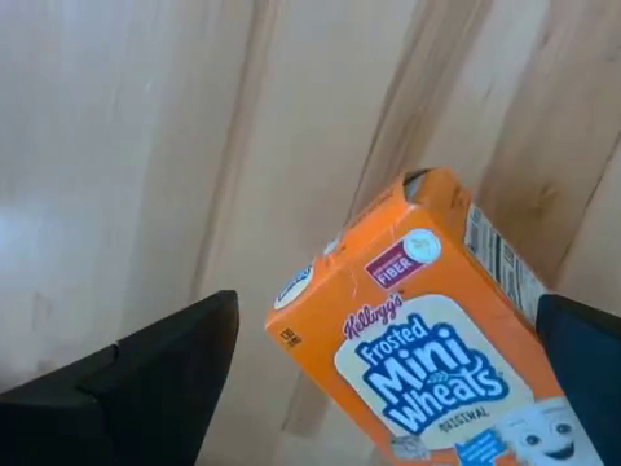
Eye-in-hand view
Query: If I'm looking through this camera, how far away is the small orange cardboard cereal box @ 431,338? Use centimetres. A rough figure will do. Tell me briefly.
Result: In camera coordinates, the small orange cardboard cereal box @ 431,338 has a depth of 10 cm.
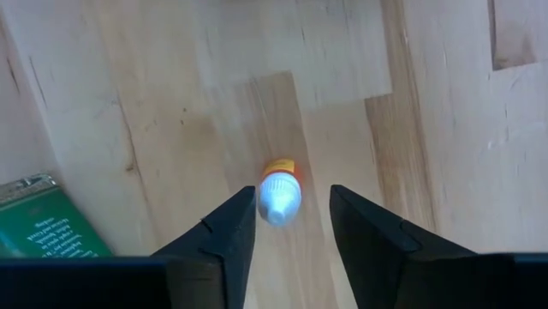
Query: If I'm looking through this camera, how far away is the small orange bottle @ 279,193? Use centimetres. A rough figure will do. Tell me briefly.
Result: In camera coordinates, the small orange bottle @ 279,193 has a depth of 11 cm.
